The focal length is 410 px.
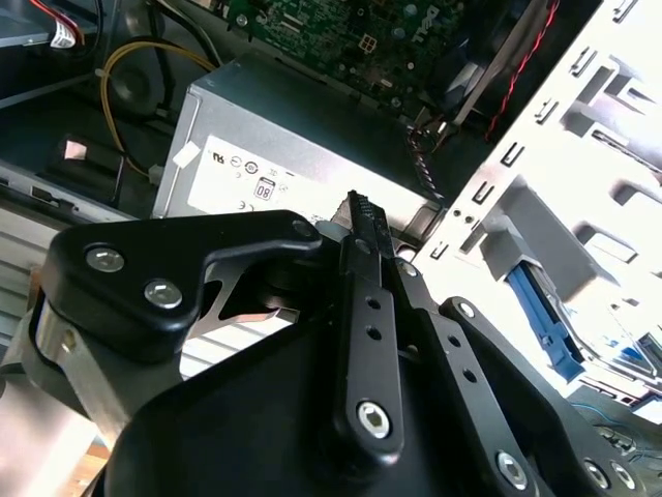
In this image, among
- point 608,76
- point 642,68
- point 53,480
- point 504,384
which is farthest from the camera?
point 53,480

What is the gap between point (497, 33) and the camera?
193 millimetres

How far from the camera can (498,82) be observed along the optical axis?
0.595 feet

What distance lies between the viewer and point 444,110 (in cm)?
23.4

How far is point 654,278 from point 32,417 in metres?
0.636

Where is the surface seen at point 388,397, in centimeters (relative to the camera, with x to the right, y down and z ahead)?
(1.0, 2.5, 6.7)

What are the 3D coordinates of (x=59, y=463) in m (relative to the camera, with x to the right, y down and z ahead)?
(-0.265, 0.213, 0.397)

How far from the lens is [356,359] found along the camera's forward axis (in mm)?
72

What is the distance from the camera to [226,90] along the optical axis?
203 millimetres

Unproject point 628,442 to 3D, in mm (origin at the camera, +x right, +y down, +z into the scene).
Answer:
(1348, 887, 1829)

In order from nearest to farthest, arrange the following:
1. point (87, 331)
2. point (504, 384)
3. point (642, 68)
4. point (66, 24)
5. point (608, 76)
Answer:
point (87, 331) < point (504, 384) < point (66, 24) < point (608, 76) < point (642, 68)

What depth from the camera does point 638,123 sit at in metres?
0.333

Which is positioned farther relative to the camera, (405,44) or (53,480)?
(53,480)

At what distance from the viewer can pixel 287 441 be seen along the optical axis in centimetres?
6.2

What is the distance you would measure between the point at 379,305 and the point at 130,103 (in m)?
0.330

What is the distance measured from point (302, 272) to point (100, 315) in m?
0.053

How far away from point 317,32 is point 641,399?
0.356 m

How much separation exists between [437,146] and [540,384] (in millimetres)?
196

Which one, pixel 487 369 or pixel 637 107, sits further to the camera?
pixel 637 107

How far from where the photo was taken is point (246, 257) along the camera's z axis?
0.095 meters

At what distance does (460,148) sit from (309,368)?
7.47 inches

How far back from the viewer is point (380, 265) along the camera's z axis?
11.4 cm

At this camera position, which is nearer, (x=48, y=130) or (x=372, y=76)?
(x=48, y=130)
